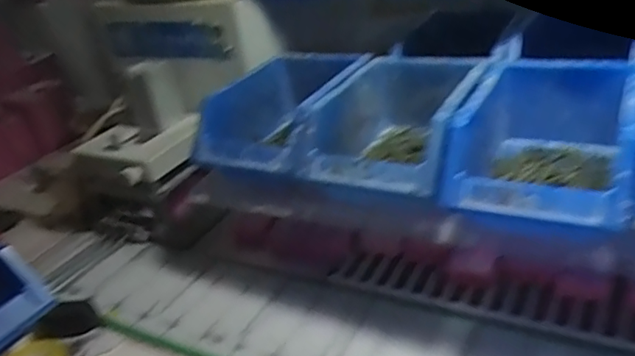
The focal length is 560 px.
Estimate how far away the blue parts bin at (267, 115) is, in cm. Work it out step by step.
Edge pixels: (193, 161), (368, 56)
True span ≈ 21.0 cm
Span in pixels = √((368 − 193)² + (161 − 56)²) = 204 px
Depth = focal length × true span / span in pixels = 560 × 21.0 / 204 = 57.6 cm
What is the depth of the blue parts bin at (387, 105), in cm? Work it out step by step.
Edge pixels: (297, 174), (487, 61)
True span ≈ 20.2 cm
Span in pixels = √((487 − 297)² + (174 − 61)²) = 221 px
Depth = focal length × true span / span in pixels = 560 × 20.2 / 221 = 51.2 cm
